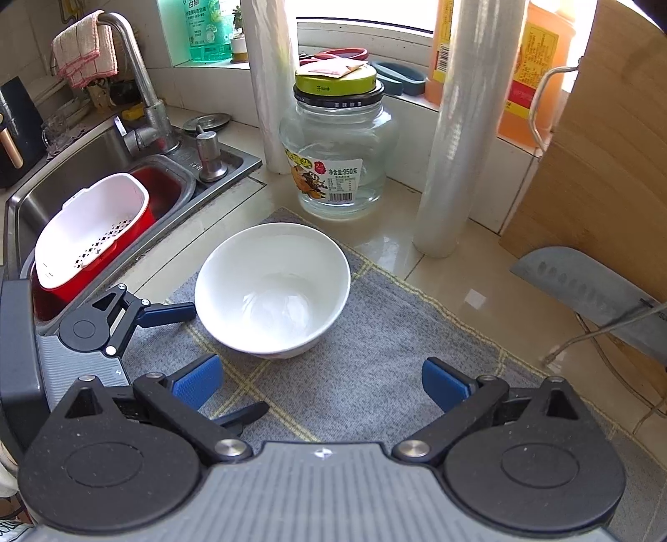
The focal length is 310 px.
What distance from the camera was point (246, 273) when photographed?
0.248m

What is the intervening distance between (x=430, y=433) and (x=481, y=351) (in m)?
0.195

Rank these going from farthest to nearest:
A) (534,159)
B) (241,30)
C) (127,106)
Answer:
(127,106) > (241,30) > (534,159)

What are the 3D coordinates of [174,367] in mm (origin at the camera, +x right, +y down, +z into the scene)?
(-125, 68, 232)

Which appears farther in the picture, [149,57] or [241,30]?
[149,57]

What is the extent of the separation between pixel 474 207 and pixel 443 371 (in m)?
0.258

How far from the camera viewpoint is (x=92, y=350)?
16.2cm

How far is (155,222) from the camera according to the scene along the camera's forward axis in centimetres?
36.3

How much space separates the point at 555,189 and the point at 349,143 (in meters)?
0.172

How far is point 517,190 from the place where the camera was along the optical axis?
25.3cm

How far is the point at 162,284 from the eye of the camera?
0.284 m

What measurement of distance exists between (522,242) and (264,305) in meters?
0.218

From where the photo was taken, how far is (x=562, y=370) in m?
0.209

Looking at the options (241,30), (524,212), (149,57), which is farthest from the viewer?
(149,57)

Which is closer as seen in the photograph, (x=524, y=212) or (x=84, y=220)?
(x=524, y=212)

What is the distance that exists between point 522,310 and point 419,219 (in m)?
0.133

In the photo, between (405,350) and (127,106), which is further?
(127,106)

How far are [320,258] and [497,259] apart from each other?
18.7cm

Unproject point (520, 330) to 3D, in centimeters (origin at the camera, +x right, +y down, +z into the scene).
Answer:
(17.6, 4.0, 23.6)

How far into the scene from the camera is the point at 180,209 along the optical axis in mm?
334

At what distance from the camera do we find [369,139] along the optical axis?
0.246 metres

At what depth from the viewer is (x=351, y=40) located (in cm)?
34.8

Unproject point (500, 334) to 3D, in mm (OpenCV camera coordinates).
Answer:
(153, 43, 236)
